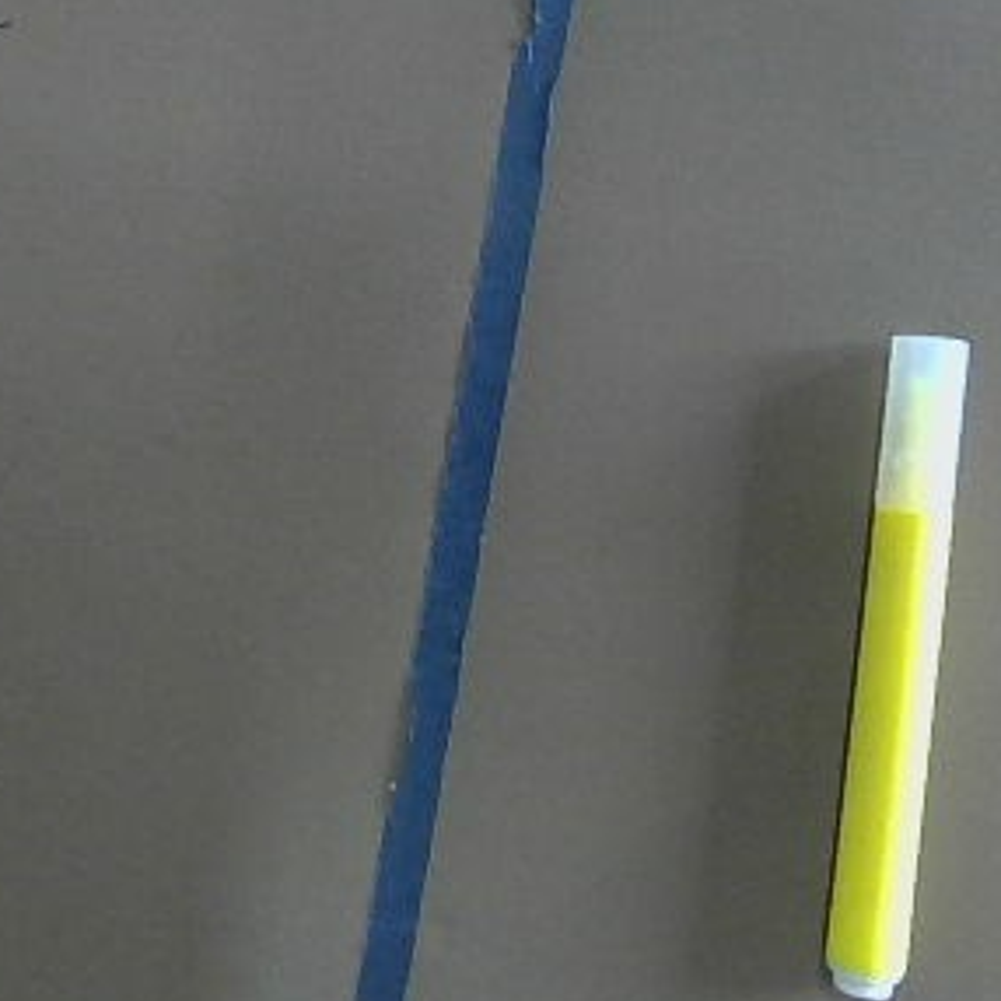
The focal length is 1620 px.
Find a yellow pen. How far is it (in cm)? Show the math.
Position in the image: (915, 484)
Edges: (862, 999), (928, 337)
Size in pixels = sqrt((928 - 862)**2 + (999 - 337)**2) = 665 px
Real size ~ 13.4 cm
Depth = focal length * real size / size in pixels = 1620 * 13.4 / 665 = 32.6 cm
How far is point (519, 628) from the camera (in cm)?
33.4
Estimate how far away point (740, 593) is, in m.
0.336
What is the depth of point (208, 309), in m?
0.334
